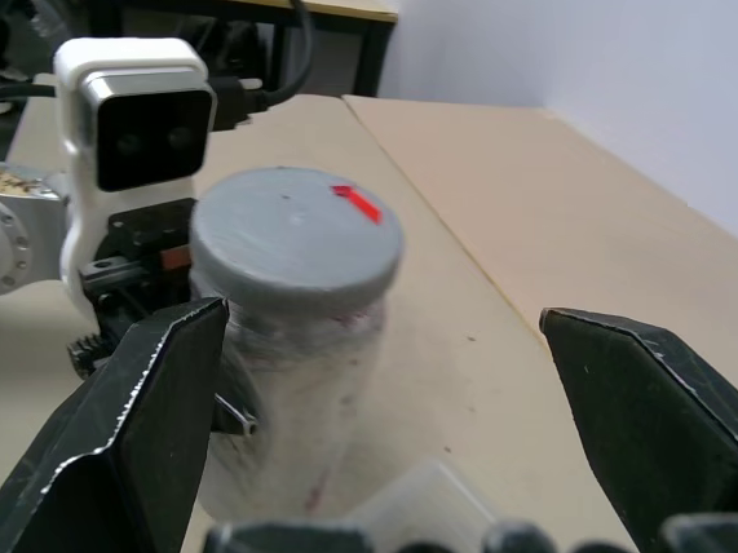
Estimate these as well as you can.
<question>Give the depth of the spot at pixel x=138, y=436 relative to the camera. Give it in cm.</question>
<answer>approximately 6.1 centimetres</answer>
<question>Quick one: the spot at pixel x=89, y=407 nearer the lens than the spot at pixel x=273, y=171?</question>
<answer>yes</answer>
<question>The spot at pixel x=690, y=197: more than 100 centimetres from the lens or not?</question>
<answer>no</answer>
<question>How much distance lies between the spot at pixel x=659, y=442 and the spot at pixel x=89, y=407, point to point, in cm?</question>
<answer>approximately 7.5 centimetres</answer>
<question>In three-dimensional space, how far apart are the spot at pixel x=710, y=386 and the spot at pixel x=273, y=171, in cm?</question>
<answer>approximately 14.3 centimetres</answer>
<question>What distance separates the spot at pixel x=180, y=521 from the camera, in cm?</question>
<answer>approximately 7.2 centimetres</answer>
